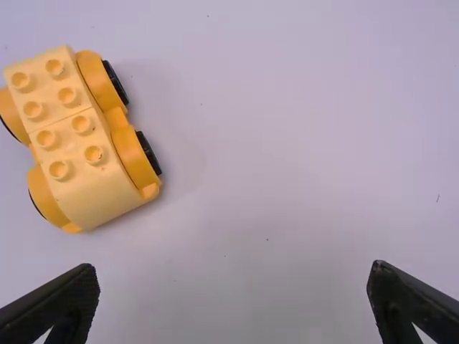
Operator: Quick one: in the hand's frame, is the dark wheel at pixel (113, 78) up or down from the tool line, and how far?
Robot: Up by 5.4 cm.
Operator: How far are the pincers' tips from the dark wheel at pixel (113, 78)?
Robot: Around 12.1 cm.
